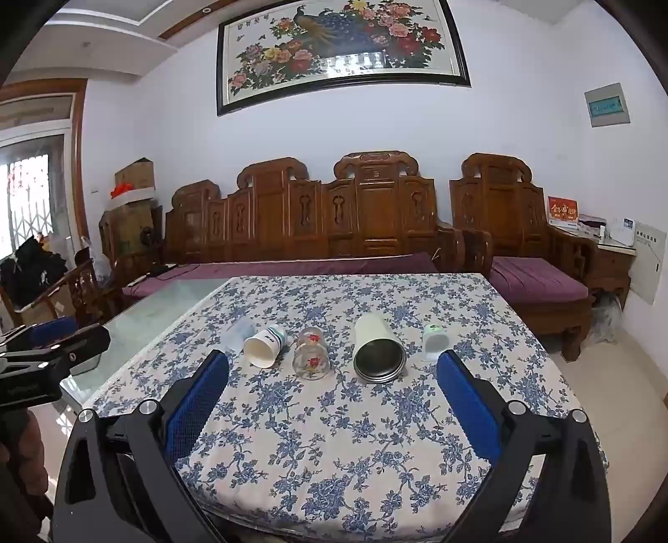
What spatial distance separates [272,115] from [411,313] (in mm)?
1621

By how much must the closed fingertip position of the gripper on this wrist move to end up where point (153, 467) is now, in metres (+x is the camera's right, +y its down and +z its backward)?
(-0.048, 0.012, 0.089)

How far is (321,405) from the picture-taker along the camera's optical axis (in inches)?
15.14

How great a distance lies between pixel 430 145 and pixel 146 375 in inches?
68.66

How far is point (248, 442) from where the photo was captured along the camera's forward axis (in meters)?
0.31

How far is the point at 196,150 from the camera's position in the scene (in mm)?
1678

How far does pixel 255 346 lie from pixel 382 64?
177.5 centimetres

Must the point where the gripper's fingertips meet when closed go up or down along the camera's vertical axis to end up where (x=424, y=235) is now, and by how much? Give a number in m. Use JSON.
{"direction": "up", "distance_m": 0.311}

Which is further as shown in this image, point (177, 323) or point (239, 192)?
point (239, 192)

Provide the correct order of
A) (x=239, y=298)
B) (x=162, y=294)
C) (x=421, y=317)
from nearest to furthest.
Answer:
(x=421, y=317)
(x=239, y=298)
(x=162, y=294)

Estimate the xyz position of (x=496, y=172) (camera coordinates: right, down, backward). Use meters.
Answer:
(1.026, -0.684, -1.273)

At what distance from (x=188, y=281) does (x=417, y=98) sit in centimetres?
169.2

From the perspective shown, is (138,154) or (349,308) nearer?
(349,308)

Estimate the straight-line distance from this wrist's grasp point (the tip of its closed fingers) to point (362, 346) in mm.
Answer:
282

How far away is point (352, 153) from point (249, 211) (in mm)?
806

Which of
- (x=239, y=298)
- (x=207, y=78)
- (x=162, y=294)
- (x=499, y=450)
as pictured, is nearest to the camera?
(x=499, y=450)

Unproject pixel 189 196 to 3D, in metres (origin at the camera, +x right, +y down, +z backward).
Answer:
(-1.164, -0.694, -1.775)

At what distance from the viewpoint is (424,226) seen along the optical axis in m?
1.45

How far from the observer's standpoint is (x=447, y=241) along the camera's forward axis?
106.4 centimetres

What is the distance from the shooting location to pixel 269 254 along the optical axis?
5.538 feet

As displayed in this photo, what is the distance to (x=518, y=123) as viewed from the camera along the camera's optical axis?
113.3 centimetres

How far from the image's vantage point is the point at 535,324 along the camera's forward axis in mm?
874

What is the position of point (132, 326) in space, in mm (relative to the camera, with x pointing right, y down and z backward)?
(-693, 153, -680)

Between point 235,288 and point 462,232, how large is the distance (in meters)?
0.90

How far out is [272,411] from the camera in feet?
1.23

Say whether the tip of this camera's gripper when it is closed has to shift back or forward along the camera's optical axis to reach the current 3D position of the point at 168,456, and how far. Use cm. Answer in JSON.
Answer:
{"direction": "back", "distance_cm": 7.7}

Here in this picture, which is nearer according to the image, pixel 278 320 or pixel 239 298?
pixel 278 320
